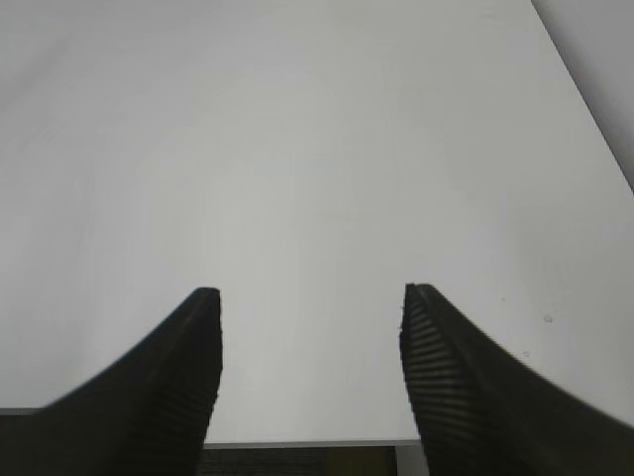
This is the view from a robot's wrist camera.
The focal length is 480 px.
camera-to-pixel (366, 242) distance - 41.4 centimetres
range to pixel (385, 299) - 38.1 centimetres
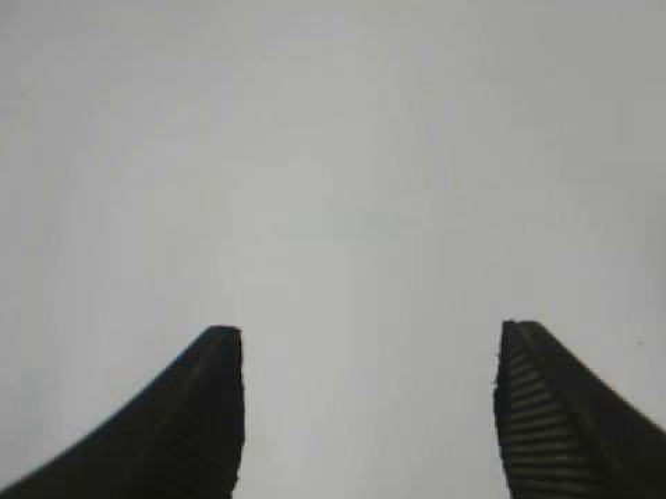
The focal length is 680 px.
camera-to-pixel (35, 114) distance - 50.7 centimetres
range to pixel (454, 416) - 35.5 centimetres
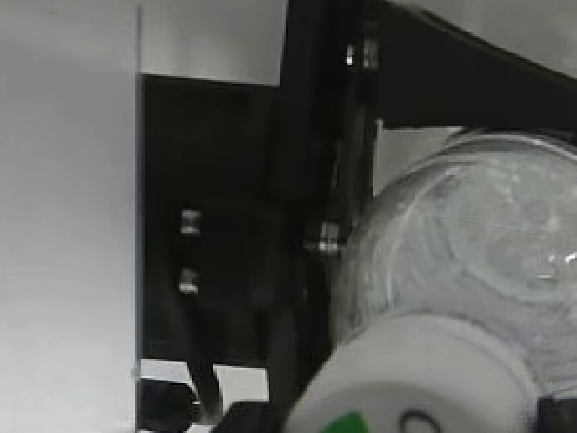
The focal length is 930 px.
camera-to-pixel (29, 340) distance - 13.3 centimetres
range to pixel (278, 214) - 18.0 centimetres
